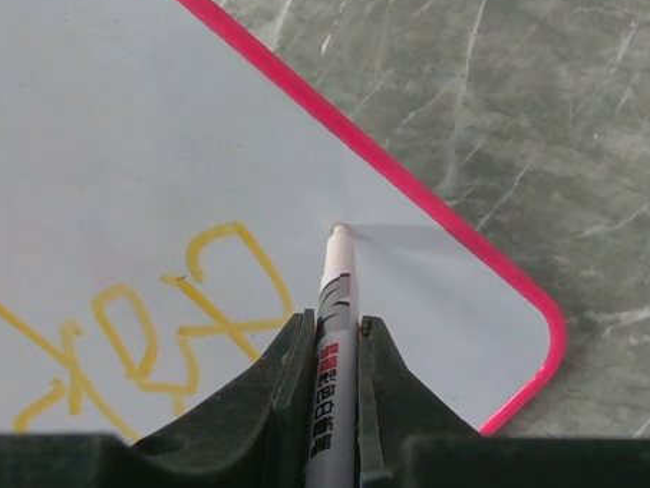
Operator: Of the two, the spot at pixel x=468, y=363 and the spot at pixel x=271, y=399, which one is farther back?
Robot: the spot at pixel x=468, y=363
Operator: Find the distance between the spot at pixel x=380, y=276 and the camera. No need to be exact.
Robot: about 8 inches
Operator: Depth estimate for the spot at pixel x=488, y=175, please. No need to be exact.
Robot: about 10 inches
Operator: Does the spot at pixel x=289, y=343 appear closer to the camera than the spot at pixel x=58, y=85 in this picture? (yes/no)
Robot: yes
Operator: Length of the straight line joining the spot at pixel x=488, y=175 and the spot at pixel x=271, y=399? No need to be exact.
Robot: about 8 inches
Operator: Need depth of the spot at pixel x=257, y=108 from the camera. No need to be exact.
Robot: about 7 inches
